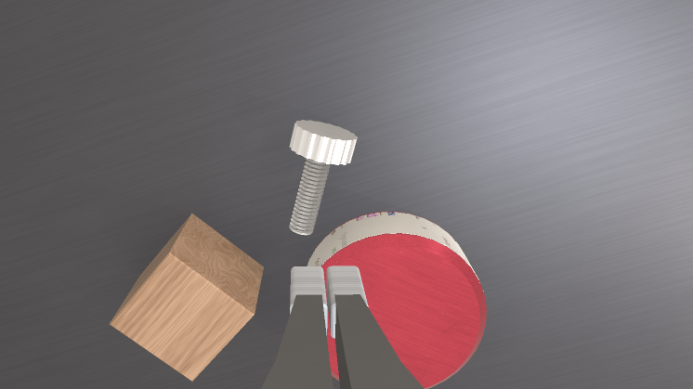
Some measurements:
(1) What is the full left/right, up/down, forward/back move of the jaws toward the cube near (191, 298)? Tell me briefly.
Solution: 5.3 centimeters left, 4.5 centimeters down and 7.6 centimeters forward, gripper frame.
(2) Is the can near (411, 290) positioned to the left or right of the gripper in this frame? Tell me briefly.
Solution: Looks like right.
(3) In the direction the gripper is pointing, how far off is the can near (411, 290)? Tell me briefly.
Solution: 8.4 centimeters forward.
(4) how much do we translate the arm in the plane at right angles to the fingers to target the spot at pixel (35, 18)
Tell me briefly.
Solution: Approximately 12.6 centimeters left and 7.3 centimeters up.
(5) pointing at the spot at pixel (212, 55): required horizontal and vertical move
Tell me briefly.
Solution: Jog 4.7 centimeters left and 5.6 centimeters up.
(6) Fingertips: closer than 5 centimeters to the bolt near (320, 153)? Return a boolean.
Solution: false
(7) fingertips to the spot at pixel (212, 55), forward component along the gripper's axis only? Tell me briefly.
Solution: About 11.7 centimeters.
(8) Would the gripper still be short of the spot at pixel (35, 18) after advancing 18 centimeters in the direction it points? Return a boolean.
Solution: false
